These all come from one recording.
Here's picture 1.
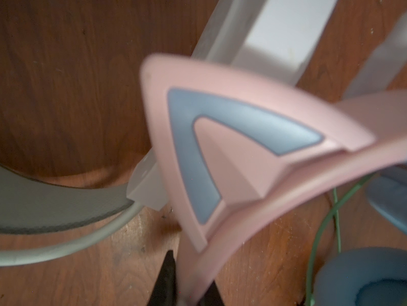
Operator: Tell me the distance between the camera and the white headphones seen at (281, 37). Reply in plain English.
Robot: The white headphones seen at (281, 37) sit about 46 millimetres away.
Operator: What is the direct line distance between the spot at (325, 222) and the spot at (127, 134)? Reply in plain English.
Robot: Roughly 271 millimetres.
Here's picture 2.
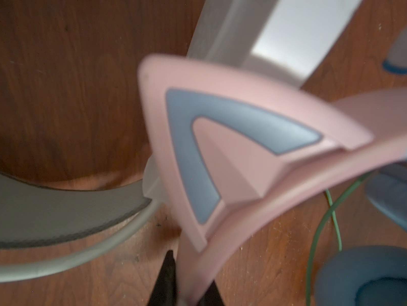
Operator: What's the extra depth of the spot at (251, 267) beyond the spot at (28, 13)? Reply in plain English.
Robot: The gap is 119 millimetres.
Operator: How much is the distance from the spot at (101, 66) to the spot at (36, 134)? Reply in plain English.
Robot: Roughly 57 millimetres.
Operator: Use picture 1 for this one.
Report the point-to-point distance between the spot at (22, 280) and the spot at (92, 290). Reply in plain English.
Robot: 52 millimetres or so.
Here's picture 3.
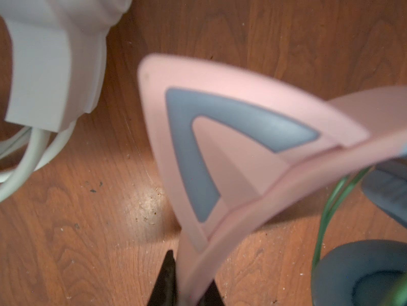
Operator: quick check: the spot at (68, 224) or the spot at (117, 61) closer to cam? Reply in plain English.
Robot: That's the spot at (117, 61).
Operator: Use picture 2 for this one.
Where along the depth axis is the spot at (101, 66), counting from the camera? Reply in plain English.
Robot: About 103 millimetres.
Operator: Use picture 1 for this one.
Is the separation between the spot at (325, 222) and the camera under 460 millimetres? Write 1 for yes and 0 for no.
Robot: 1
